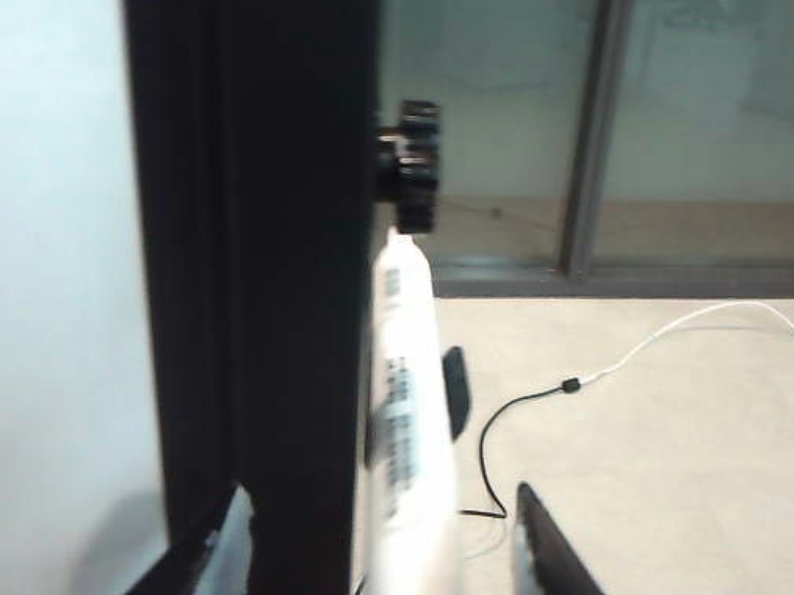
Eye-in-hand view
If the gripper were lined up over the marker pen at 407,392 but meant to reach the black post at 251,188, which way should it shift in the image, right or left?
left
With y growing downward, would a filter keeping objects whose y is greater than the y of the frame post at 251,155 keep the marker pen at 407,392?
yes
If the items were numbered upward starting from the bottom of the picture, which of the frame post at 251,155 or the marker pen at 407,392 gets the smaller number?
the marker pen
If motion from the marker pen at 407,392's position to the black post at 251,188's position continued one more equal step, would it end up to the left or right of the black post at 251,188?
left
